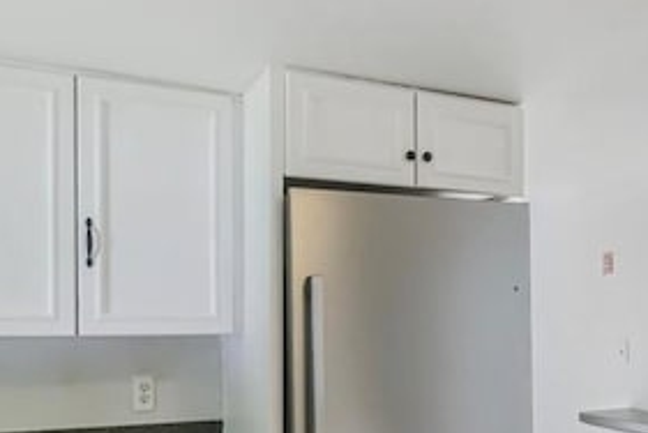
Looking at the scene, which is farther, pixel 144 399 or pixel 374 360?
pixel 144 399

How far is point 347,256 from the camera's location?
194 cm

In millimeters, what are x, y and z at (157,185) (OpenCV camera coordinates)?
(-502, -82, 2164)

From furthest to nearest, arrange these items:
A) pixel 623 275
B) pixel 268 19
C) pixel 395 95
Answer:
pixel 623 275
pixel 395 95
pixel 268 19

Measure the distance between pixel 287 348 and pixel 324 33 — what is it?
2.80ft

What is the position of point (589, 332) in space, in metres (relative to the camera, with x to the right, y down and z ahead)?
(1.41, 0.62, 3.49)

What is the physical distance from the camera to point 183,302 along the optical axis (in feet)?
6.99

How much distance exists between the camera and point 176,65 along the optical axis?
210cm

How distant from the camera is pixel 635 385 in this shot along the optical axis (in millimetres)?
3167

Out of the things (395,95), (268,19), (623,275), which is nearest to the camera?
(268,19)

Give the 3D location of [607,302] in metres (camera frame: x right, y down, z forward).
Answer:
(1.46, 0.45, 3.40)

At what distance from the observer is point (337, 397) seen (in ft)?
6.13

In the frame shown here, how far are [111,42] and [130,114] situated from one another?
266 mm

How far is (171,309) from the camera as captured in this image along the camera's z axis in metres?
2.12

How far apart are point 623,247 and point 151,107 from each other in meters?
2.37

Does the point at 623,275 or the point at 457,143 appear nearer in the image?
the point at 457,143

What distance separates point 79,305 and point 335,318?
76 centimetres

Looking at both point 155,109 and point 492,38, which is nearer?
point 492,38

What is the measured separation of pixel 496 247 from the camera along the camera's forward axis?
2.13 metres

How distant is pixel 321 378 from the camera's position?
1.85 meters

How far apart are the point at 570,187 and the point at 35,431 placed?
9.42 feet

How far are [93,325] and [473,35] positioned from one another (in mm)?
1344

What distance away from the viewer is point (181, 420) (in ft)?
7.70
